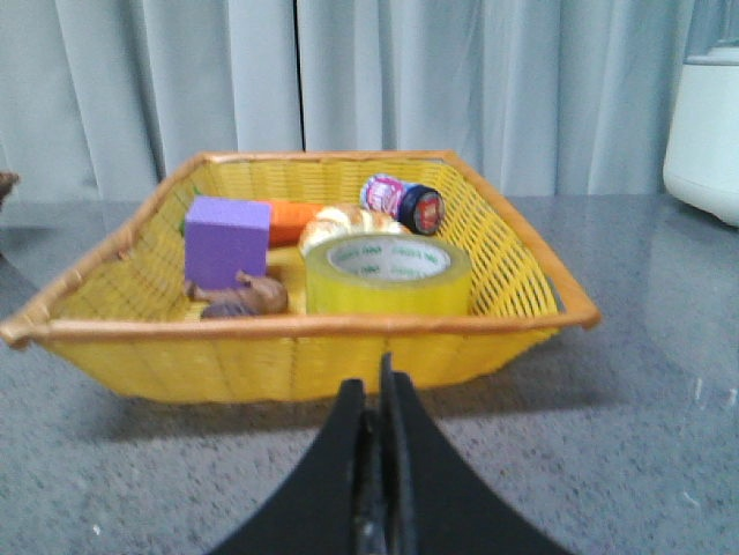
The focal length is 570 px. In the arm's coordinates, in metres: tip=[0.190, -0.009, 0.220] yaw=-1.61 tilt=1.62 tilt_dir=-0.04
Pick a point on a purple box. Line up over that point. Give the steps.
Purple box: pixel (226, 231)
Where the gripper would land: below the image
Error right in the image ≈ -0.111 m
Error up in the image ≈ 0.306 m
Image right, in the arm's axes = (cos(yaw), sin(yaw)) = (cos(-1.61), sin(-1.61)) = (-0.039, -0.999)
Image up, in the arm's axes = (-sin(yaw), cos(yaw)) = (0.999, -0.039)
Move = error right * image right + error up * image up = -0.111 * (-0.039, -0.999) + 0.306 * (0.999, -0.039) = (0.310, 0.099) m
Goal = tip + move = (0.190, -0.009) + (0.310, 0.099) = (0.500, 0.090) m
Distance to move = sqrt(0.310^2 + 0.099^2) = 0.325 m
Already lined up (within 0.02 m)? 0.325 >= 0.02, so no
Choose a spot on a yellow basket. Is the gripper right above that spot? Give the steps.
Yellow basket: pixel (132, 357)
Where the gripper would land: below the image
Error right in the image ≈ -0.125 m
Error up in the image ≈ 0.157 m
Image right, in the arm's axes = (cos(yaw), sin(yaw)) = (cos(-1.61), sin(-1.61)) = (-0.039, -0.999)
Image up, in the arm's axes = (-sin(yaw), cos(yaw)) = (0.999, -0.039)
Move = error right * image right + error up * image up = -0.125 * (-0.039, -0.999) + 0.157 * (0.999, -0.039) = (0.162, 0.119) m
Goal = tip + move = (0.190, -0.009) + (0.162, 0.119) = (0.352, 0.110) m
Distance to move = sqrt(0.162^2 + 0.119^2) = 0.201 m
Lined up (within 0.02 m)? 0.201 >= 0.02, so no
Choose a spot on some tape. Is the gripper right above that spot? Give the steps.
Tape: pixel (342, 289)
Where the gripper would land: below the image
Error right in the image ≈ -0.021 m
Error up in the image ≈ 0.213 m
Image right, in the arm's axes = (cos(yaw), sin(yaw)) = (cos(-1.61), sin(-1.61)) = (-0.039, -0.999)
Image up, in the arm's axes = (-sin(yaw), cos(yaw)) = (0.999, -0.039)
Move = error right * image right + error up * image up = -0.021 * (-0.039, -0.999) + 0.213 * (0.999, -0.039) = (0.214, 0.013) m
Goal = tip + move = (0.190, -0.009) + (0.214, 0.013) = (0.404, 0.004) m
Distance to move = sqrt(0.214^2 + 0.013^2) = 0.214 m
Lined up (within 0.02 m)? 0.214 >= 0.02, so no
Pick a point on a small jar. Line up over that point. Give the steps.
Small jar: pixel (413, 205)
Where the gripper would land: below the image
Error right in the image ≈ 0.035 m
Error up in the image ≈ 0.427 m
Image right, in the arm's axes = (cos(yaw), sin(yaw)) = (cos(-1.61), sin(-1.61)) = (-0.039, -0.999)
Image up, in the arm's axes = (-sin(yaw), cos(yaw)) = (0.999, -0.039)
Move = error right * image right + error up * image up = 0.035 * (-0.039, -0.999) + 0.427 * (0.999, -0.039) = (0.425, -0.052) m
Goal = tip + move = (0.190, -0.009) + (0.425, -0.052) = (0.615, -0.061) m
Distance to move = sqrt(0.425^2 + (-0.052)^2) = 0.428 m
Already lined up (within 0.02 m)? 0.428 >= 0.02, so no
